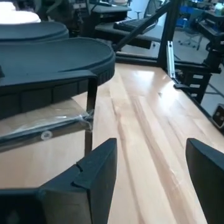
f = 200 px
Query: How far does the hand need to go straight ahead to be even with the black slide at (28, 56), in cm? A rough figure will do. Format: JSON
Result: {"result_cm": 7}
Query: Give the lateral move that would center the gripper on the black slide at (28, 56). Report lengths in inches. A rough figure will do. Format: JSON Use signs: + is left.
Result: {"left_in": 4}
